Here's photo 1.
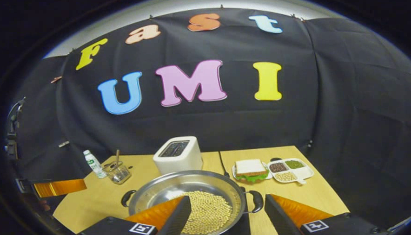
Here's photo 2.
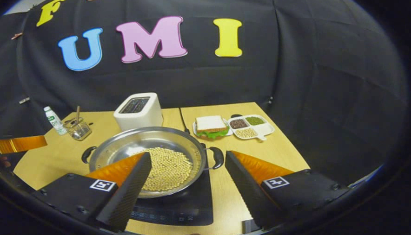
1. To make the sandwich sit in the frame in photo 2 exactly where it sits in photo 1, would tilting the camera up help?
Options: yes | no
yes
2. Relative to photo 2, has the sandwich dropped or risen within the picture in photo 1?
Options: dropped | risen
dropped
